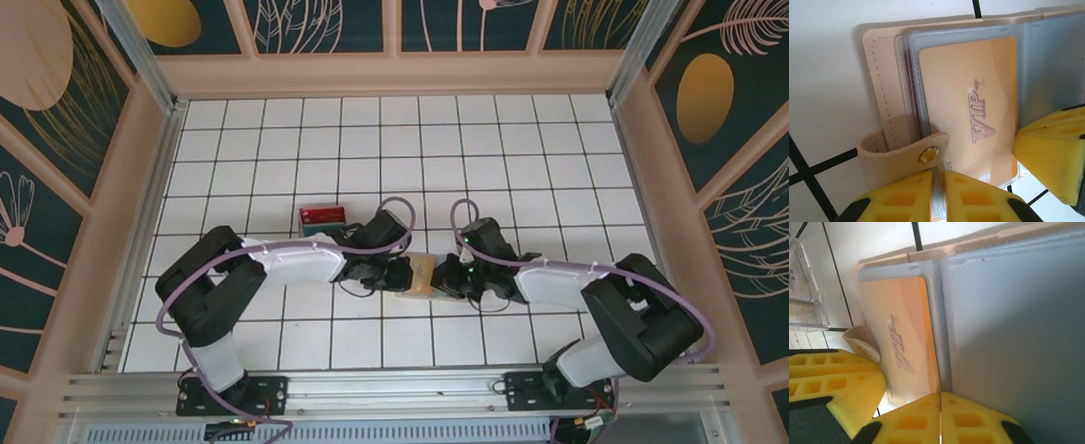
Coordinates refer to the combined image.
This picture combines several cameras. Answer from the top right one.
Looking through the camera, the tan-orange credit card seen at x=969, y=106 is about 9.0 centimetres away.
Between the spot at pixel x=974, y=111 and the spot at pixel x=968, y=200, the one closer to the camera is the spot at pixel x=968, y=200.
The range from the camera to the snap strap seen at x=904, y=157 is 7.2 centimetres.
